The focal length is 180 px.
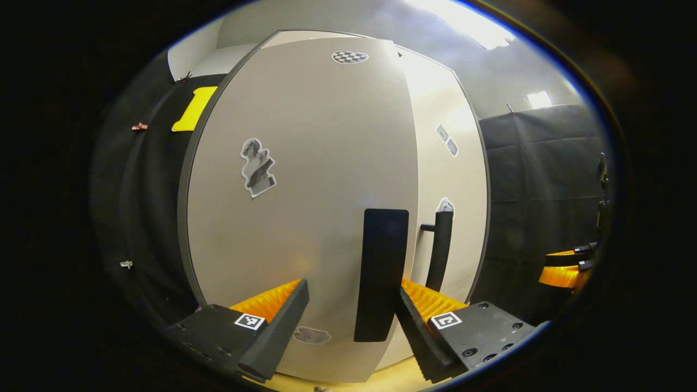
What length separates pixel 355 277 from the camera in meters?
0.138

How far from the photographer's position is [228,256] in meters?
0.130

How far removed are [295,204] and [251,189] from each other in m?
0.045

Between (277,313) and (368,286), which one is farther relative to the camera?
(368,286)

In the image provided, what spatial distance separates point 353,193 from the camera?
14.2cm

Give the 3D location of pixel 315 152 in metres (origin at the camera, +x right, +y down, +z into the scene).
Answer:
(-0.027, -0.045, 0.143)

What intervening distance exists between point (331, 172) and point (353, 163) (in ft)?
0.067

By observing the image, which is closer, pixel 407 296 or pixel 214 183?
pixel 407 296

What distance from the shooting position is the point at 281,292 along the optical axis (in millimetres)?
108

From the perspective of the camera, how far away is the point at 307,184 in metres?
0.141

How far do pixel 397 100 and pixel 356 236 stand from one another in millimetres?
165

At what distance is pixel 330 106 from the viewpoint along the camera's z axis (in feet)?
0.481

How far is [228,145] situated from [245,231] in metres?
0.097

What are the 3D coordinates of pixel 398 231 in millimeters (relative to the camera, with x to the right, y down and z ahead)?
(36, 26, 115)

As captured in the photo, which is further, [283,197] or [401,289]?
[283,197]

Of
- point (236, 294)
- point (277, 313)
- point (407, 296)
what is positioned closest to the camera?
point (277, 313)

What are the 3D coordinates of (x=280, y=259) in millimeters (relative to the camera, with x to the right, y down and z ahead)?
(-58, 60, 135)

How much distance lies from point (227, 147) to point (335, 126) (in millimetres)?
110

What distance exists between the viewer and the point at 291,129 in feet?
0.469

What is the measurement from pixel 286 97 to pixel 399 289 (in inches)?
8.87

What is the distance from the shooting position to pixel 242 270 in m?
0.131

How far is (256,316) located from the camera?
0.064m

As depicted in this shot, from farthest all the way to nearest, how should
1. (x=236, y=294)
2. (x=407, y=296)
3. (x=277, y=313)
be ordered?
(x=236, y=294), (x=407, y=296), (x=277, y=313)
